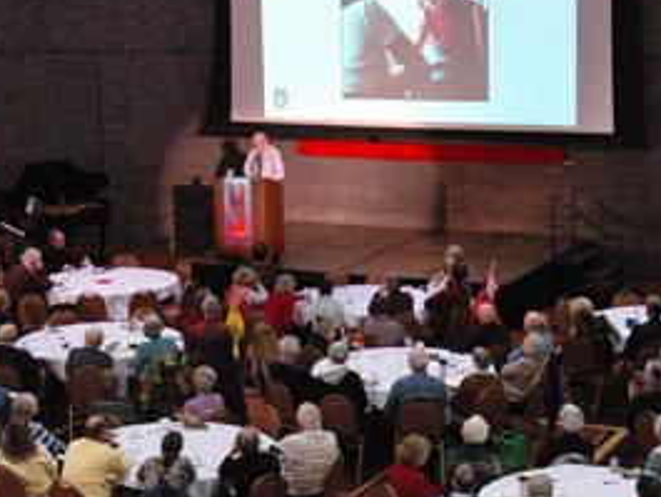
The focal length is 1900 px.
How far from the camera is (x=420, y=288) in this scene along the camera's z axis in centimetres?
2094

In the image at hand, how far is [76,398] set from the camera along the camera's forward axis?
52.8 ft

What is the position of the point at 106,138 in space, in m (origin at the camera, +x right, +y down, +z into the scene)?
(-3.20, -1.56, 27.11)

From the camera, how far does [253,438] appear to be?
13253mm

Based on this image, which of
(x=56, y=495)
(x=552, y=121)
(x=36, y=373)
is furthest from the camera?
(x=552, y=121)

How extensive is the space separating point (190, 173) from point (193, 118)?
2.55 feet

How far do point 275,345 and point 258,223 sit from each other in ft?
19.3

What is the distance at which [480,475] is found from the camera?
13.4m

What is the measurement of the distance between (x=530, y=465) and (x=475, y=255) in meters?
7.52

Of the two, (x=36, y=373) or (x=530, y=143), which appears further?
(x=530, y=143)

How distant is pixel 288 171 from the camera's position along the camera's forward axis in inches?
1015

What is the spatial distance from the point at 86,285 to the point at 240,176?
11.9 feet

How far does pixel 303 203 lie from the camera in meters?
25.8

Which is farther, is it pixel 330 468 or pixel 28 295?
pixel 28 295

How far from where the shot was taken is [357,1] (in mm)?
24059

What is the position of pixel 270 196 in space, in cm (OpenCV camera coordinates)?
(-71, -62, 2274)

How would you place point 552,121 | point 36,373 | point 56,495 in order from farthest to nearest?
point 552,121
point 36,373
point 56,495

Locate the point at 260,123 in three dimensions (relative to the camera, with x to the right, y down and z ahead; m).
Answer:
(-0.92, -1.64, 25.11)

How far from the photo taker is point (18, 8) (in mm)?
27436

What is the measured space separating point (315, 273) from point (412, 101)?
2.96 metres

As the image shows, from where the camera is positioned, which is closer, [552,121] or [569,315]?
[569,315]

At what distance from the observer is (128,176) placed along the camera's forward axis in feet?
88.8

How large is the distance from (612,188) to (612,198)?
12 centimetres
